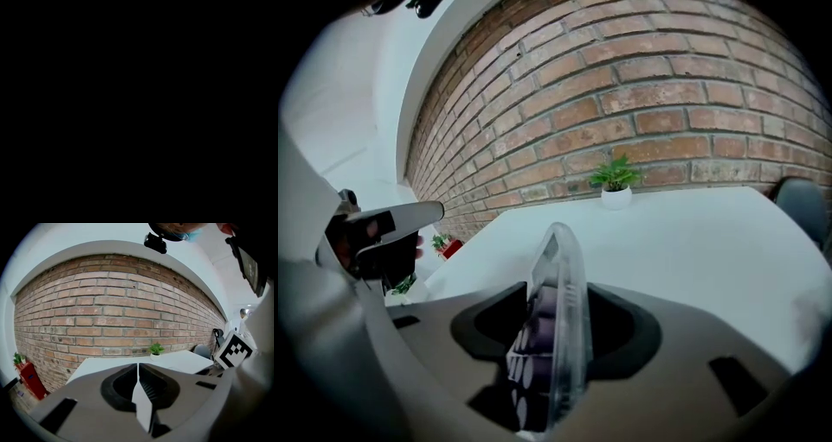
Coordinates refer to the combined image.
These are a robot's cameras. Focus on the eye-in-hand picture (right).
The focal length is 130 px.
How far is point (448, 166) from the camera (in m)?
0.53
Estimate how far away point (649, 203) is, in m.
0.23
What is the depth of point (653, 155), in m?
0.22
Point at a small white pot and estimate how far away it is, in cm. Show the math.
Pixel: (616, 198)
Endpoints: (600, 200), (631, 197)
Apparent size = sqrt((631 - 600)^2 + (200 - 197)^2) = 31 px
Real size: about 5.9 cm
Distance from the camera = focal length * real size / apparent size = 130 * 5.9 / 31 = 24.7 cm
